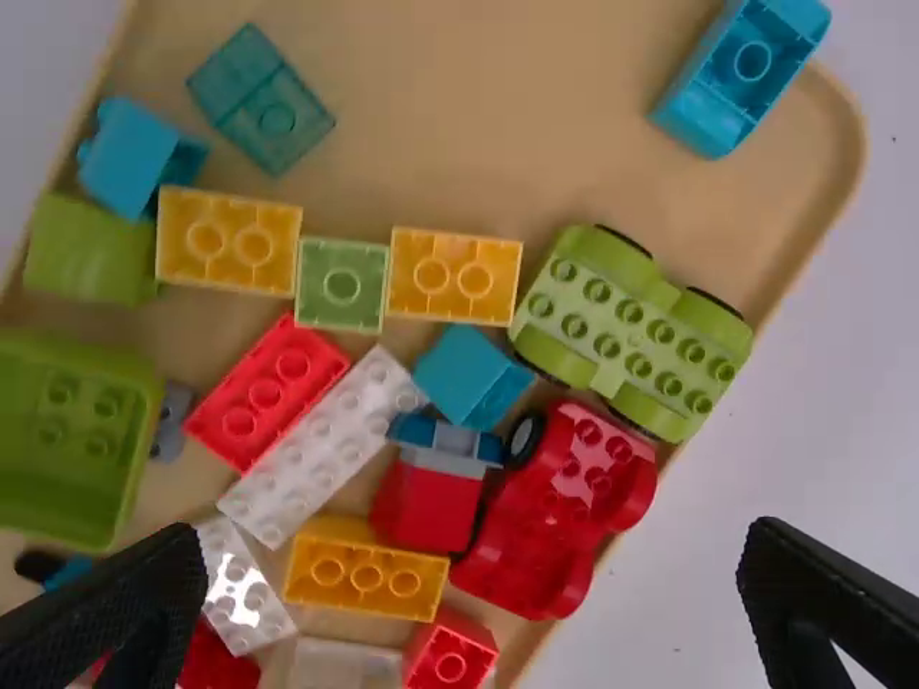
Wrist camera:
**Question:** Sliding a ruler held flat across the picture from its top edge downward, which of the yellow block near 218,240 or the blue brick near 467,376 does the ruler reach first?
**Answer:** the yellow block

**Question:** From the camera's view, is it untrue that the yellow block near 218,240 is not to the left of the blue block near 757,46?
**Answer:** yes

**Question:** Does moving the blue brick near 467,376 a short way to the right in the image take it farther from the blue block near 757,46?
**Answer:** no

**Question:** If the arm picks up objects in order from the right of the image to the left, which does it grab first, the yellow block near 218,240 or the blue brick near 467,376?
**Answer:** the blue brick

